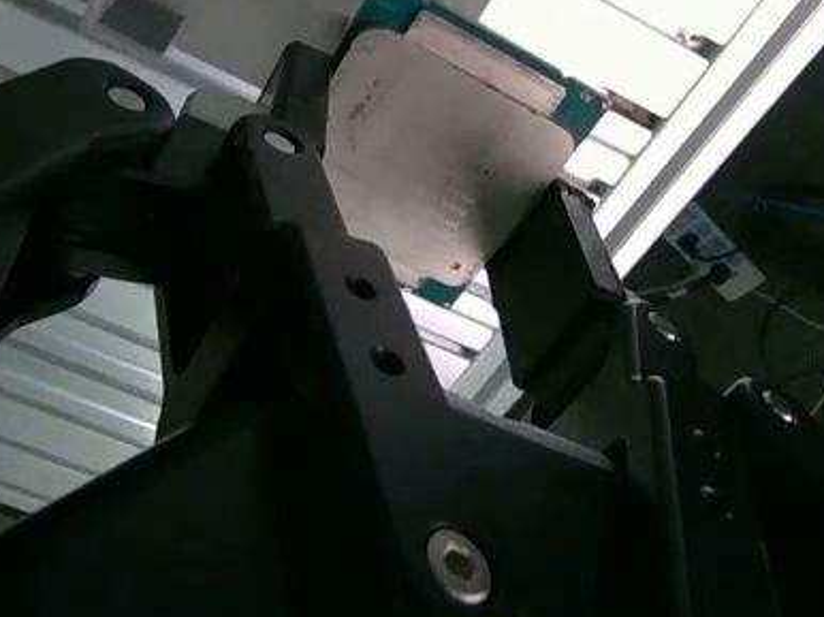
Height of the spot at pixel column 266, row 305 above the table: 26.7cm.
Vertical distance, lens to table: 33.5cm.
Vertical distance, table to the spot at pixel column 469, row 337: 0.0cm.
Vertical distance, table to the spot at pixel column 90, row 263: 25.4cm.
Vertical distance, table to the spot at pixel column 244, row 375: 27.1cm.
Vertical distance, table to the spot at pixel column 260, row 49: 0.0cm.
